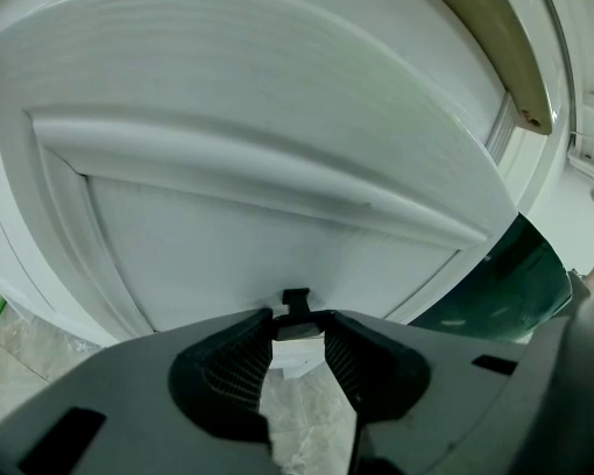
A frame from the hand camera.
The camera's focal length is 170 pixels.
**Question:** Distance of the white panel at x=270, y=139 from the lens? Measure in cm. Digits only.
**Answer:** 5.0

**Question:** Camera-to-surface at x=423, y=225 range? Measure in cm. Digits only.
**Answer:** 8.8

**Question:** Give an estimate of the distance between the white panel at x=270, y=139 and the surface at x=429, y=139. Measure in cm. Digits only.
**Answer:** 6.7

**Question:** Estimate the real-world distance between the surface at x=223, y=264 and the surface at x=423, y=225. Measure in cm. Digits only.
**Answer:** 11.2

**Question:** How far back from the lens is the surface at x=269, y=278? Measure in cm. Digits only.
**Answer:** 9.7

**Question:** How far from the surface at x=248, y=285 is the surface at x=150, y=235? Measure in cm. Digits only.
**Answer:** 5.8

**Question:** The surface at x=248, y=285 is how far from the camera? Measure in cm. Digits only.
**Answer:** 9.8

